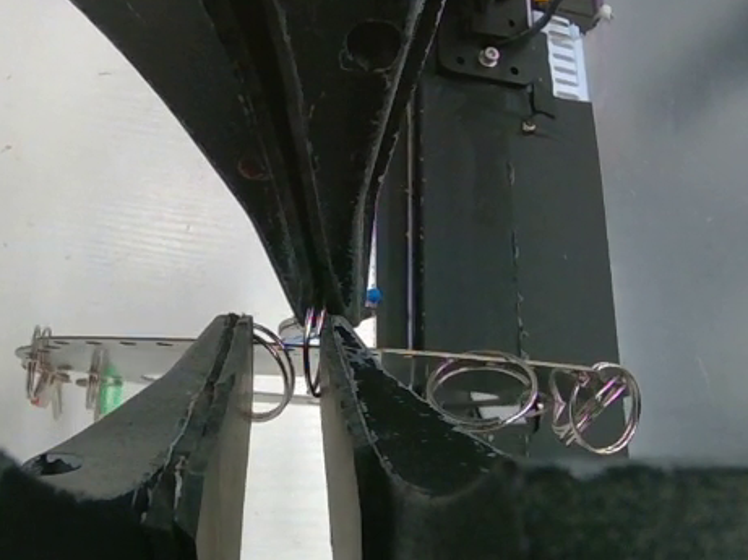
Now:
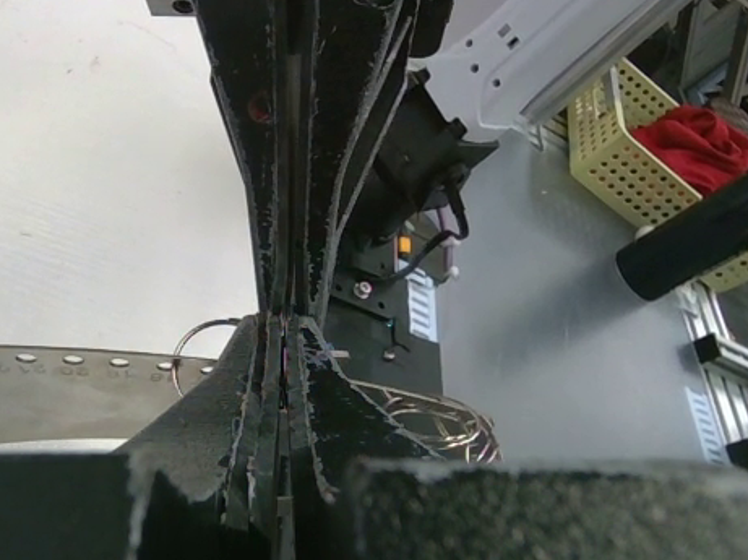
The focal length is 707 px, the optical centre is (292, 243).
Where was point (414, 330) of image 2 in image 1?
[559, 92]
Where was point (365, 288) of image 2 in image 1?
[492, 54]
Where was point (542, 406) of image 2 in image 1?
[730, 153]
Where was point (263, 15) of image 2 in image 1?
moved
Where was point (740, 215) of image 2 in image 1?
out of view
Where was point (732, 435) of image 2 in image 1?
out of view
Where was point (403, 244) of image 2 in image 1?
out of view
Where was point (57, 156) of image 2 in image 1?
out of view
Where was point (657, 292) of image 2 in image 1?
out of view
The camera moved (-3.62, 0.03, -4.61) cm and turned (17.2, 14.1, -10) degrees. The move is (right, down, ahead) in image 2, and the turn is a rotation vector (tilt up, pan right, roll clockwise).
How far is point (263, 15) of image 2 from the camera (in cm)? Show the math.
In image 1: it moved, so can't triangulate
Depth by eye ≈ 13.0 cm
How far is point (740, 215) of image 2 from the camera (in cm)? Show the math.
In image 1: out of view, so can't triangulate
Depth by eye ≈ 69.6 cm
